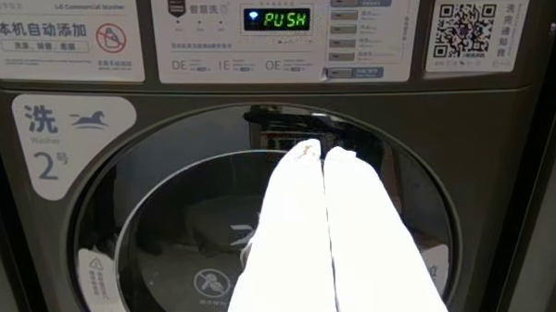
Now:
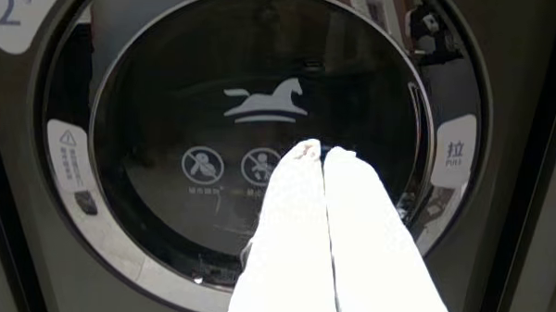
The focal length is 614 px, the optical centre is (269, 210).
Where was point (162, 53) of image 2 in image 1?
[178, 198]
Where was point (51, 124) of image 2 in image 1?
[81, 253]
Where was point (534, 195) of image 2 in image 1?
[501, 301]
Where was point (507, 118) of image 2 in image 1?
[474, 245]
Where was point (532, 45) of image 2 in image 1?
[494, 191]
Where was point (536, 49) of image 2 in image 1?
[497, 194]
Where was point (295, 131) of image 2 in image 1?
hidden
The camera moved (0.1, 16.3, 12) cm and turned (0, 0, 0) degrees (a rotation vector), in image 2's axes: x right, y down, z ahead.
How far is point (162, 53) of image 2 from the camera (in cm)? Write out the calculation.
In image 1: (178, 198)
Lens distortion: small
Corrected for the turn = (178, 198) rotated by (0, 0, 0) degrees = (178, 198)
Parallax in y = 198 − 53 = 145 px
Pixels from centre = 198 − 210 = -12 px
Depth = (focal length × move down − pixels from centre × move ahead) ÷ parallax = (614 × 16.3 − (-12) × 12) ÷ 145 = (10008.2 − (-144)) ÷ 145 = 10152.2 ÷ 145 = 70.0 cm
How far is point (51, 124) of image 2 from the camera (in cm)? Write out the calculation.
In image 1: (81, 253)
Lens distortion: small
Corrected for the turn = (81, 253) rotated by (0, 0, 0) degrees = (81, 253)
Parallax in y = 253 − 124 = 129 px
Pixels from centre = 253 − 210 = 43 px
Depth = (focal length × move down − pixels from centre × move ahead) ÷ parallax = (614 × 16.3 − 43 × 12) ÷ 129 = (10008.2 − 516) ÷ 129 = 9492.2 ÷ 129 = 73.6 cm
